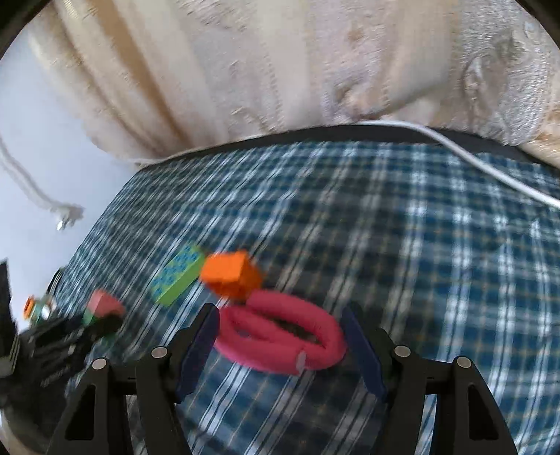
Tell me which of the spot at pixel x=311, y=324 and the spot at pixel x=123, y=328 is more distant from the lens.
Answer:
spot at pixel x=123, y=328
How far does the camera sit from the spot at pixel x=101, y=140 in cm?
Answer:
41.9
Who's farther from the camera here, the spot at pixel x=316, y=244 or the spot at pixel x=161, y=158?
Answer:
spot at pixel x=161, y=158
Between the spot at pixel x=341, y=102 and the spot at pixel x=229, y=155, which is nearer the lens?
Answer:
spot at pixel x=341, y=102
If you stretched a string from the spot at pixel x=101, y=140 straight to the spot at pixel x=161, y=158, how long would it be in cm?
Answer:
19.0
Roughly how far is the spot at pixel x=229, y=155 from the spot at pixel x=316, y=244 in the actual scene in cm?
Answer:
24.7
